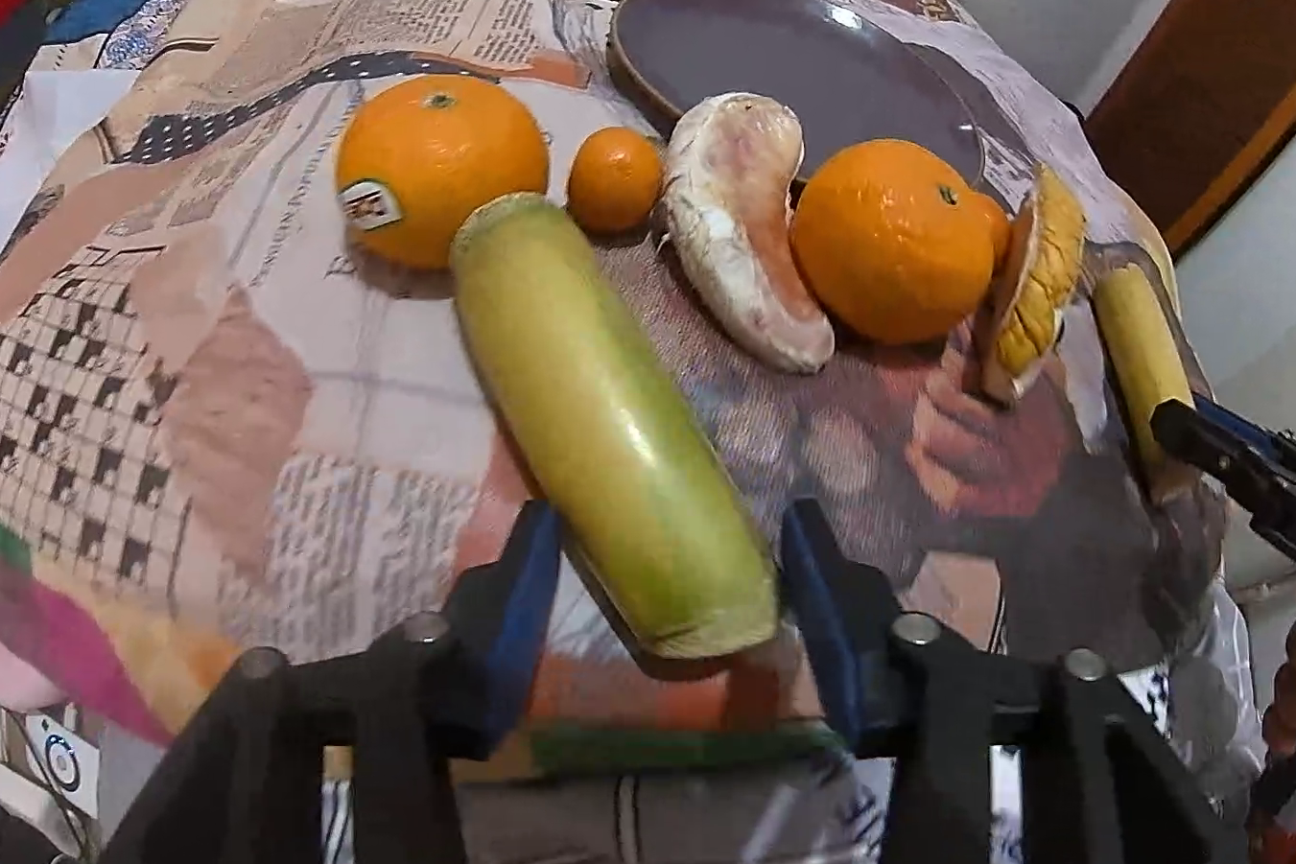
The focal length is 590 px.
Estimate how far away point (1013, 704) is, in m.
0.061
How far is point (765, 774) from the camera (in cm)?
12.6
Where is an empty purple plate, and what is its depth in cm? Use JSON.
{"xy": [795, 66], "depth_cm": 27.6}
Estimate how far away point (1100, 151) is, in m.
1.771
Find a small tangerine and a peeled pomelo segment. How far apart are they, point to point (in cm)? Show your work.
Small tangerine: at (614, 190), depth ≈ 16.9 cm
Peeled pomelo segment: at (747, 228), depth ≈ 17.2 cm
Difference across the image ≈ 4.1 cm
Depth difference = 17.2 - 16.9 = 0.3 cm
Distance = sqrt(difference across the image^2 + depth difference^2) = sqrt(4.1^2 + 0.3^2) = 4.1 cm
